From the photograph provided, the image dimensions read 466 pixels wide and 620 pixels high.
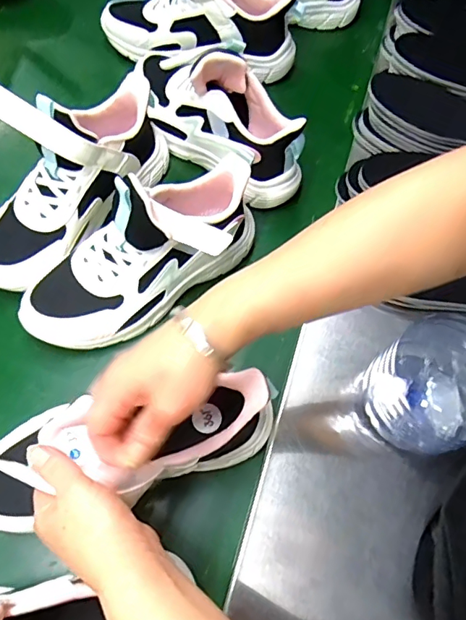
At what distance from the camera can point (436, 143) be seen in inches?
21.42

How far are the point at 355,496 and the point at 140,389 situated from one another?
242mm

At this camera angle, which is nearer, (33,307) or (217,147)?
(33,307)

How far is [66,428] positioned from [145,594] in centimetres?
13.3

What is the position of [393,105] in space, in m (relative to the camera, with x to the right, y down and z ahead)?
(0.208, -0.266, 0.621)

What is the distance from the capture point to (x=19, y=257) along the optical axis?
47.3 centimetres

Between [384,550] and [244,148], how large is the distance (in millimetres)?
413

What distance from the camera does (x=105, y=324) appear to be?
46.0cm

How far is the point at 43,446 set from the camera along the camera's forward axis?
330mm

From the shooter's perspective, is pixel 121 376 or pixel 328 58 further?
pixel 328 58

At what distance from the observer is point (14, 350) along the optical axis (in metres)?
0.479

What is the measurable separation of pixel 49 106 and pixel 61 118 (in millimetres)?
13

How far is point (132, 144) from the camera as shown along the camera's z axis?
494 millimetres

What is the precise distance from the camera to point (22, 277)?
0.477 meters

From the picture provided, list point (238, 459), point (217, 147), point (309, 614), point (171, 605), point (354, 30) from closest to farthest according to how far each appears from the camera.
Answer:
point (171, 605) < point (309, 614) < point (238, 459) < point (217, 147) < point (354, 30)

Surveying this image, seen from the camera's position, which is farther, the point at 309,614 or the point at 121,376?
the point at 309,614

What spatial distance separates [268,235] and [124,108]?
0.210m

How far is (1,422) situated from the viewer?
0.452 m

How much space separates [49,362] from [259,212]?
28.7cm

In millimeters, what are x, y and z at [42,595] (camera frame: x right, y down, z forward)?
(-126, 188, 315)

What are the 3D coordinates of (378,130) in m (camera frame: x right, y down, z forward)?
(0.175, -0.215, 0.573)

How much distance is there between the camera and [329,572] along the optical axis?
391 millimetres

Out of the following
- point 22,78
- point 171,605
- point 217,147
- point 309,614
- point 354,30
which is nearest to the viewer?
point 171,605
